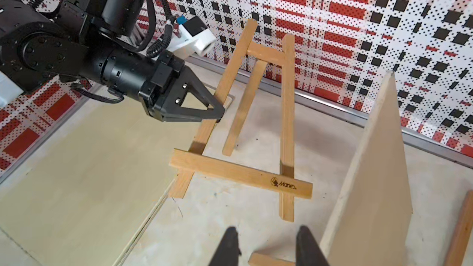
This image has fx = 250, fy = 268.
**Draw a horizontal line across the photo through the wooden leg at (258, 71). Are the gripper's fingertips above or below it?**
below

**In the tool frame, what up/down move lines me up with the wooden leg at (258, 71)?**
down by 0.070 meters

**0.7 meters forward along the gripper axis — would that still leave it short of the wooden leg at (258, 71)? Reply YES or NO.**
NO

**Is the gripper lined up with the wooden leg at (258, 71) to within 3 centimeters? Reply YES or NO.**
NO

